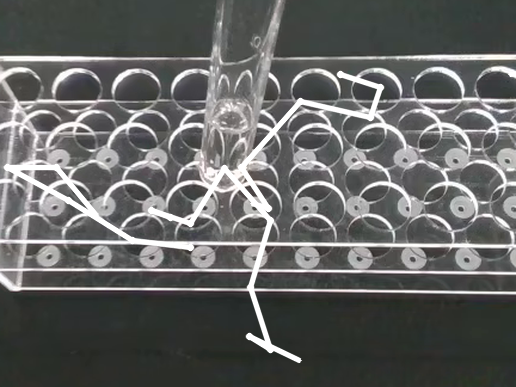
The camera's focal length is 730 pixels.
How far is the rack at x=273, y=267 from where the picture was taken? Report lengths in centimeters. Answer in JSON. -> {"estimate_cm": 32.0}
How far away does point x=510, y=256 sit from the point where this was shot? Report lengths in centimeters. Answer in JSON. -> {"estimate_cm": 33.3}
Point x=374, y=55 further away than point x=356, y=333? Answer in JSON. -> {"estimate": true}
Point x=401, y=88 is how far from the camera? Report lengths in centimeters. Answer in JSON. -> {"estimate_cm": 29.3}
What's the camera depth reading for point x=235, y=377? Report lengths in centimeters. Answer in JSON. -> {"estimate_cm": 31.8}
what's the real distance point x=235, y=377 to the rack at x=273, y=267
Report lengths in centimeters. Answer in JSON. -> {"estimate_cm": 5.0}
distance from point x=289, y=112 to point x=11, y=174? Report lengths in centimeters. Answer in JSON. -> {"estimate_cm": 11.5}
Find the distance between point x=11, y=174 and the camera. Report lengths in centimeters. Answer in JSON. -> {"estimate_cm": 29.1}
